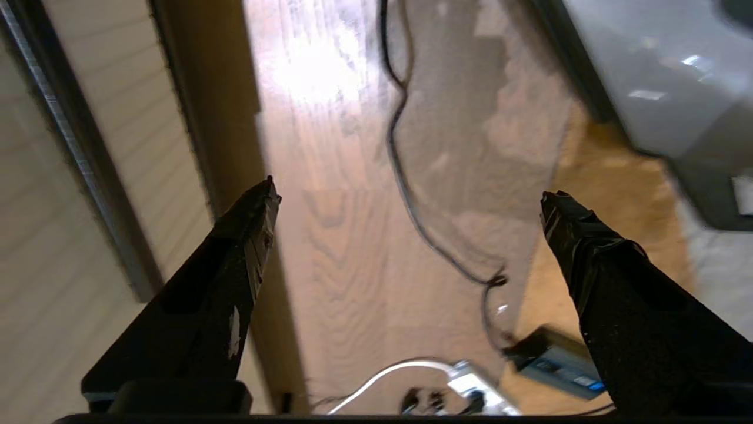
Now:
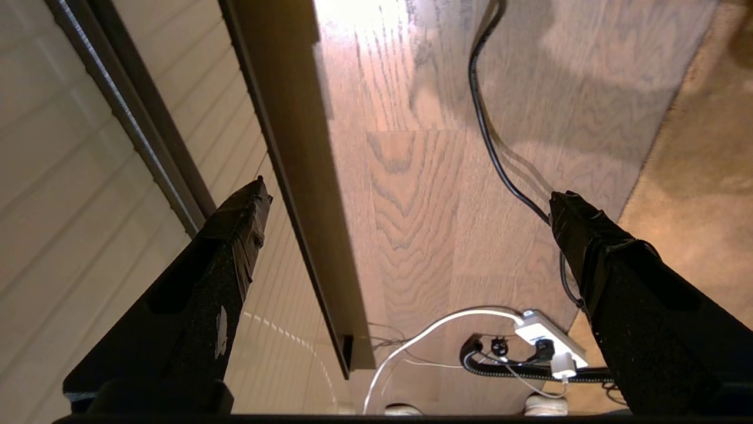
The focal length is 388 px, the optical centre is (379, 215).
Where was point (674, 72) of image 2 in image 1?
[551, 149]
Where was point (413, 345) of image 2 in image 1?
[352, 401]
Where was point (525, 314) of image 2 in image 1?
[458, 365]
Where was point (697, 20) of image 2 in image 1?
[561, 111]
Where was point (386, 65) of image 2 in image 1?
[319, 134]
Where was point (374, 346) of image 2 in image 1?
[312, 405]
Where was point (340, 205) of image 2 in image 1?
[279, 257]
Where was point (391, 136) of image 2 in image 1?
[325, 194]
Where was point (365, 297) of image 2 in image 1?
[303, 351]
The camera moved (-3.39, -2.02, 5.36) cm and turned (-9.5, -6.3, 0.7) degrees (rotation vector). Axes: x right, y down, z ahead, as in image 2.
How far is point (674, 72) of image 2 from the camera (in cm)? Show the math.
In image 1: (551, 149)
Lens distortion: small
Corrected for the turn = (551, 149) rotated by (9.5, 6.3, -0.7) degrees = (613, 71)
Disparity in x = 613 - 674 = -61 px
Pixels from centre = 613 - 379 = 234 px
Depth = (focal length * move right - pixels from centre * move ahead) / disparity = (388 * (-3.39) - 234 * 5.36) / (-61) = (-1315.32 - 1254.24) / (-61) = -2569.56 / (-61) = 42.1 cm
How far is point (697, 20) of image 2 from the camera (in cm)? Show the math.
In image 1: (561, 111)
Lens distortion: small
Corrected for the turn = (561, 111) rotated by (9.5, 6.3, -0.7) degrees = (628, 26)
Disparity in x = 628 - 697 = -69 px
Pixels from centre = 628 - 379 = 249 px
Depth = (focal length * move right - pixels from centre * move ahead) / disparity = (388 * (-3.39) - 249 * 5.36) / (-69) = (-1315.32 - 1334.64) / (-69) = -2649.96 / (-69) = 38.4 cm
